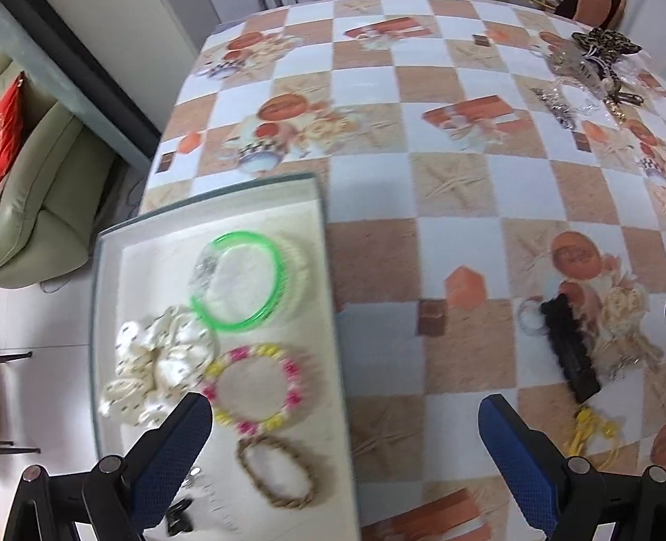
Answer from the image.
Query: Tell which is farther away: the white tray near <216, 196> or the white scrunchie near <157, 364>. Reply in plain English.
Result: The white tray.
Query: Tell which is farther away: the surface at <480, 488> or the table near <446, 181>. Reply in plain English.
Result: The table near <446, 181>.
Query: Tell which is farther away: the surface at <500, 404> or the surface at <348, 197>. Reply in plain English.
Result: The surface at <348, 197>.
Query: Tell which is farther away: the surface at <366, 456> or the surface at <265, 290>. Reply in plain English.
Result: The surface at <265, 290>.
